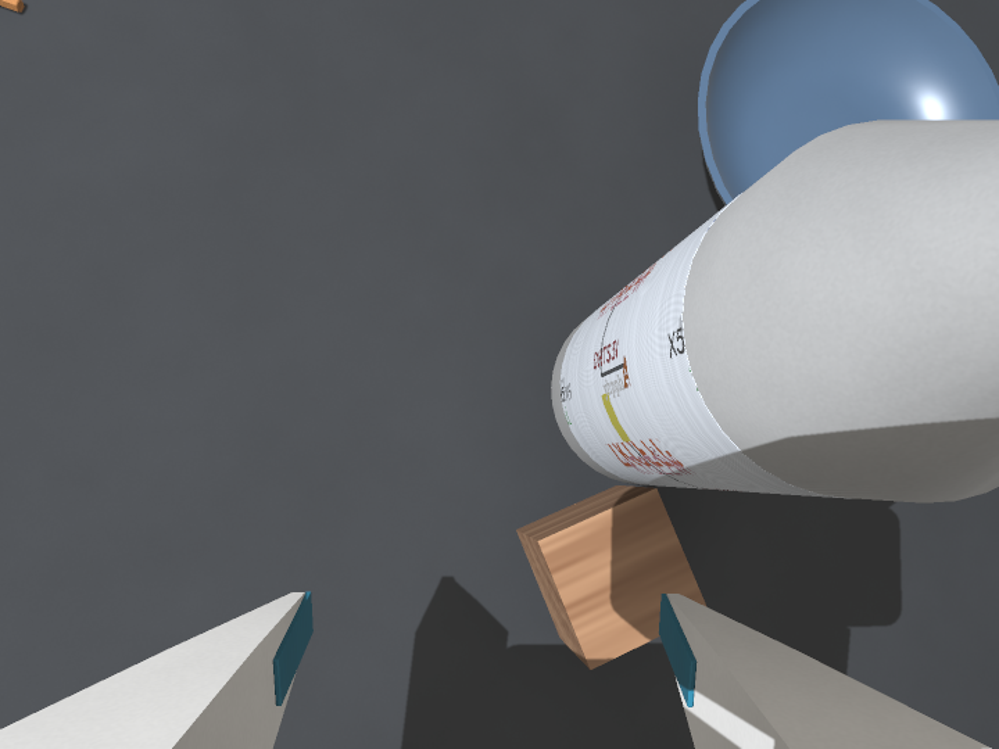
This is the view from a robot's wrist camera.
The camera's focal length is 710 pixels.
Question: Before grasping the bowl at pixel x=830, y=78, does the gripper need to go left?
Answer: No

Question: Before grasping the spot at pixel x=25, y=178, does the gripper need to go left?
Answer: Yes

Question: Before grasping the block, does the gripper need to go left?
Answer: No

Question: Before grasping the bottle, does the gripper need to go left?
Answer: No

